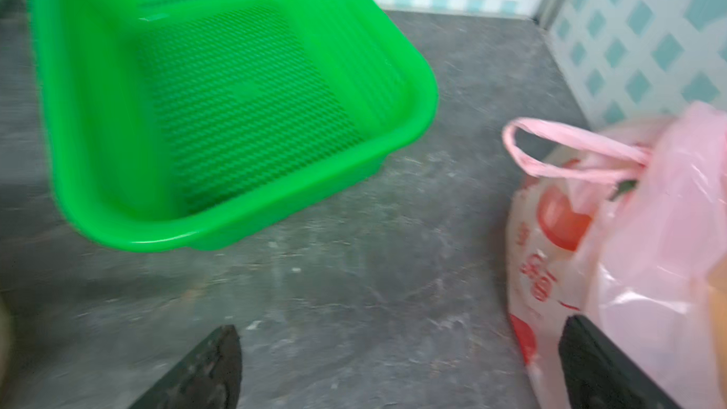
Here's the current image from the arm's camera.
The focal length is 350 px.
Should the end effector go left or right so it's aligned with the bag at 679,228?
right
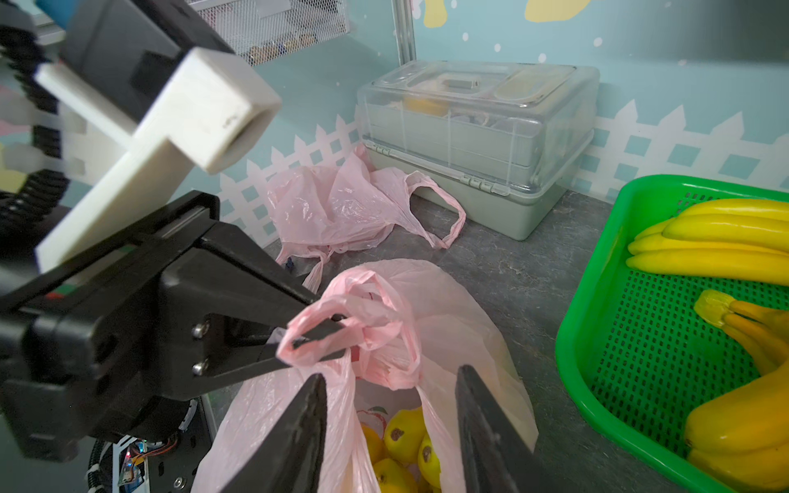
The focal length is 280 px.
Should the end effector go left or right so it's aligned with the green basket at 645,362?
right
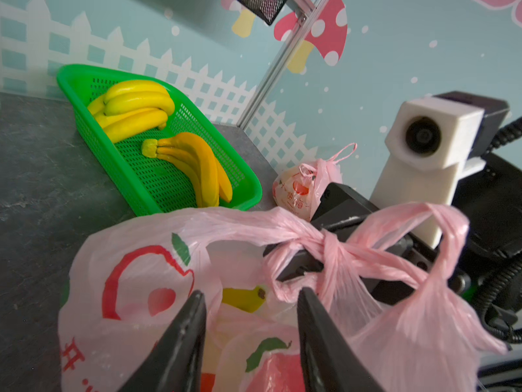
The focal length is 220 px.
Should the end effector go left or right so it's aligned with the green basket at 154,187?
left
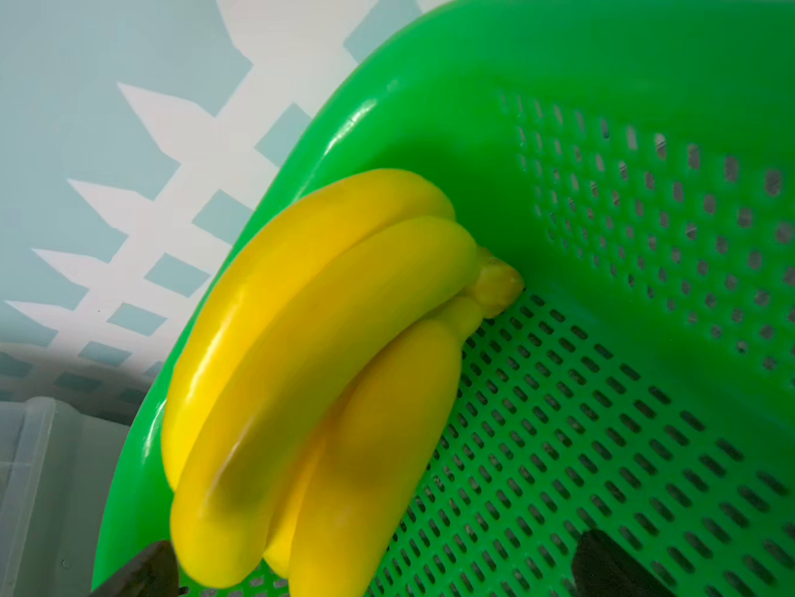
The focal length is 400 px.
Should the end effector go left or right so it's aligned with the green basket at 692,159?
right
